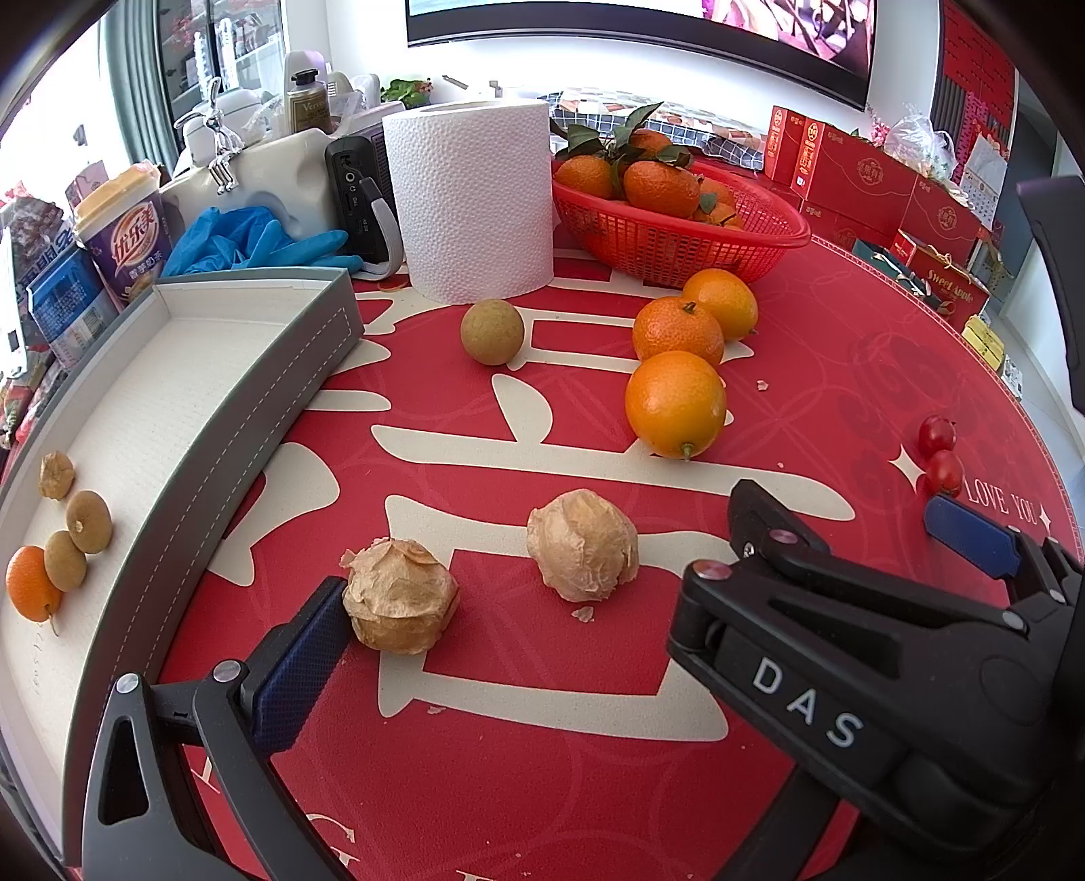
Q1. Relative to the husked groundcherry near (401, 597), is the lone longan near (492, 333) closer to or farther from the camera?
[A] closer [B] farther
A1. [B] farther

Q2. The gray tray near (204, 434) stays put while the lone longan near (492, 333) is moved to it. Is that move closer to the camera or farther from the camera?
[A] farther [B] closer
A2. [B] closer

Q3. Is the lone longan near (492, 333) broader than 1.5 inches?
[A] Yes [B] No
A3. [B] No

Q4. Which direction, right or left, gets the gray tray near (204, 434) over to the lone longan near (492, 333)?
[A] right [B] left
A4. [A] right

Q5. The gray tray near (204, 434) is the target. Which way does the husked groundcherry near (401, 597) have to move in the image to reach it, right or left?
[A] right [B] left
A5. [B] left

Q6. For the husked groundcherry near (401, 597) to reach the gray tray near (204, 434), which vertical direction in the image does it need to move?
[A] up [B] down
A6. [A] up

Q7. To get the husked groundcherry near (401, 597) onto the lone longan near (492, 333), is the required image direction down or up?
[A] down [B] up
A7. [B] up

